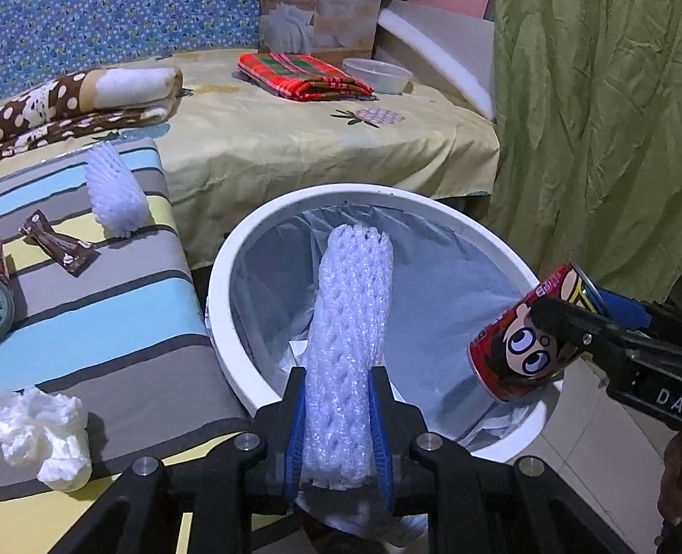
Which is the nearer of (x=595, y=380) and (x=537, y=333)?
(x=537, y=333)

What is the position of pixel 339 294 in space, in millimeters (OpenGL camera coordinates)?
(-1, -7, -127)

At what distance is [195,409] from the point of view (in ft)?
0.45

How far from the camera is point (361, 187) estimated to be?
0.29 metres

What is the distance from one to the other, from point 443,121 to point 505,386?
0.79 meters

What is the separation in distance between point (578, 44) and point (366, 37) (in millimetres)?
764

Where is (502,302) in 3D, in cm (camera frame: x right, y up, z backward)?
(13.5, -2.1, -26.0)

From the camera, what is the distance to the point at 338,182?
60.1 centimetres

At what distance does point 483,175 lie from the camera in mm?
791

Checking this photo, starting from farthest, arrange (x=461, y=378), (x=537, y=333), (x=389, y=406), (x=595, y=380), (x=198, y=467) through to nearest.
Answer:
1. (x=595, y=380)
2. (x=461, y=378)
3. (x=537, y=333)
4. (x=389, y=406)
5. (x=198, y=467)

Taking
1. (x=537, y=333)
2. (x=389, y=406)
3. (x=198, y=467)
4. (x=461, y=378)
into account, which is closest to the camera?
(x=198, y=467)

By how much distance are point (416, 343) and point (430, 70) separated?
3.392 ft

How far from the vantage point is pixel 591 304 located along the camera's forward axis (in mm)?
143

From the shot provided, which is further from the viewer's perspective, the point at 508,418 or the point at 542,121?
the point at 542,121

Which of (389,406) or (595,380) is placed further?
(595,380)

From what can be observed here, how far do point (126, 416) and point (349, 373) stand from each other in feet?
0.36

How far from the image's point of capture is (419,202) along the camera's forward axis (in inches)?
11.55

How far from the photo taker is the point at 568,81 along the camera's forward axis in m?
0.62

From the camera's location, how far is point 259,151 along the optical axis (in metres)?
0.51

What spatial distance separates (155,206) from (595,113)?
883mm

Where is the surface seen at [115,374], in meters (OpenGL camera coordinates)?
(-0.113, -0.047, -0.137)

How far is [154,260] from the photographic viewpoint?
19.5 centimetres

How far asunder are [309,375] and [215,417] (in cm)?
6.3
